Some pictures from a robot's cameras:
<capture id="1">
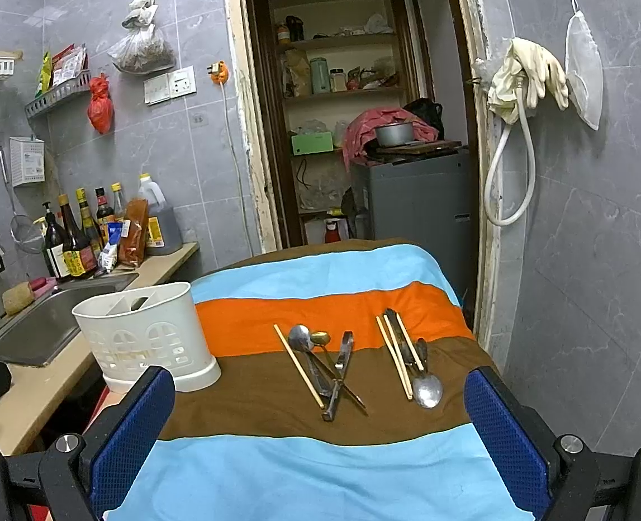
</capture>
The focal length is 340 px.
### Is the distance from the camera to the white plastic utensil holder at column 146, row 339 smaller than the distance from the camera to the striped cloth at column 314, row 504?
No.

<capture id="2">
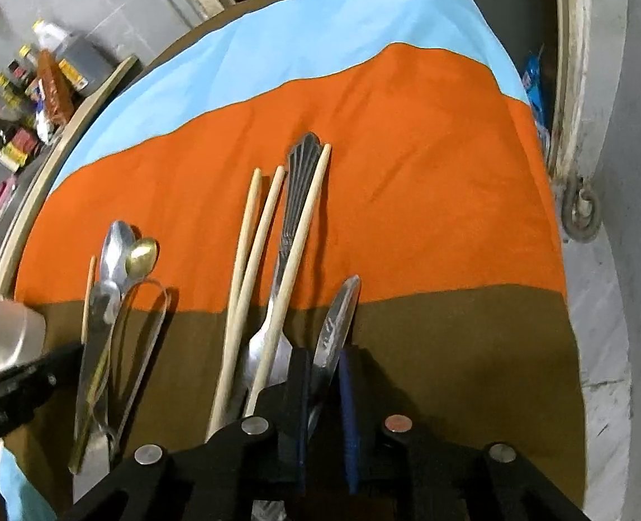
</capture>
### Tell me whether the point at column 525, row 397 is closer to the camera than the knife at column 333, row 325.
Yes.

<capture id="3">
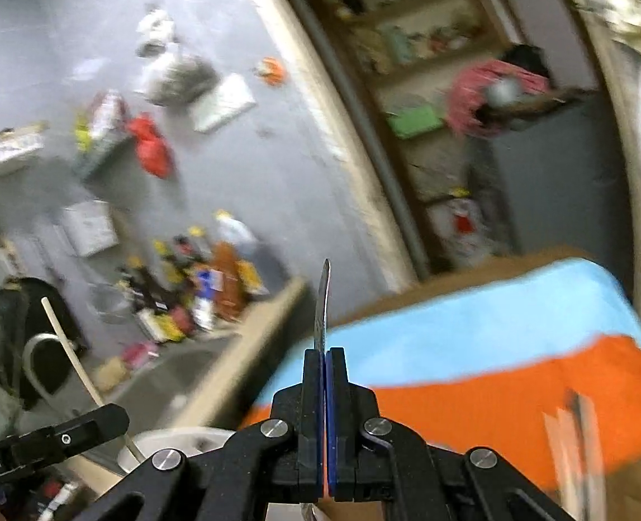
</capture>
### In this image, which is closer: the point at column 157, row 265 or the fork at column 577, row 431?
The fork at column 577, row 431.

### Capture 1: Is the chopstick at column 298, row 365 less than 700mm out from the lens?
Yes.

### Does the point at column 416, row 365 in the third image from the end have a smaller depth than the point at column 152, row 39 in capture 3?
Yes.

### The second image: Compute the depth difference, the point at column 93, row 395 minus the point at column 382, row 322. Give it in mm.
22mm.

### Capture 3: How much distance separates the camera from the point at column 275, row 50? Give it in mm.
680mm.

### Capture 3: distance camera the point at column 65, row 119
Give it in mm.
865mm.

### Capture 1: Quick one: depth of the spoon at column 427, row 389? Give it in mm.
340mm.

